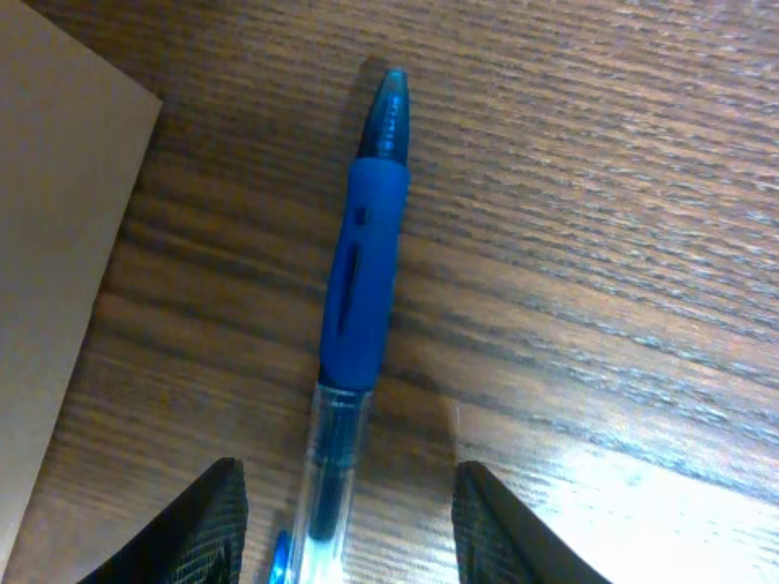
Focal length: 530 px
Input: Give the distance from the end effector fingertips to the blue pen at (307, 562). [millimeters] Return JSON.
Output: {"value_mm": 20}
